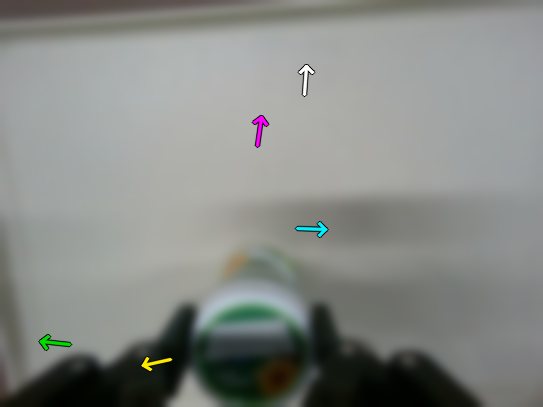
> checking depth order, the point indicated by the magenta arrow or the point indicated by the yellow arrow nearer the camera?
point indicated by the yellow arrow
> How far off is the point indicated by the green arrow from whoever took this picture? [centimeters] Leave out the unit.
23.5
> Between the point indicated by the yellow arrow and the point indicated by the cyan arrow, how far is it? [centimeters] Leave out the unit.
14.0
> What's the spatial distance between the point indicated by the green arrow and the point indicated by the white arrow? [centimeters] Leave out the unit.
26.6
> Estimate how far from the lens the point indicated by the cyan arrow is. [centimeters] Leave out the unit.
21.4
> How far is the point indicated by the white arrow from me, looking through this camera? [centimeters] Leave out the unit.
19.9
